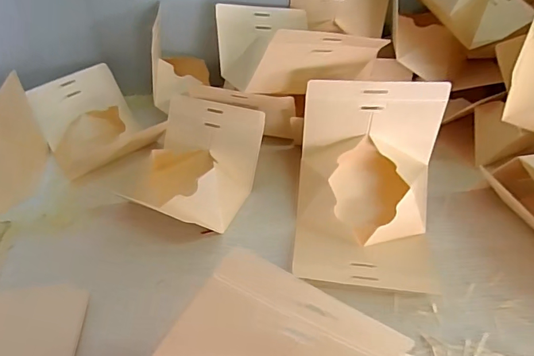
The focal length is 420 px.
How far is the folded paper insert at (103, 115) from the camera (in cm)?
58.3
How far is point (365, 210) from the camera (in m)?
0.330
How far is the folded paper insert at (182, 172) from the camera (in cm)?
48.9
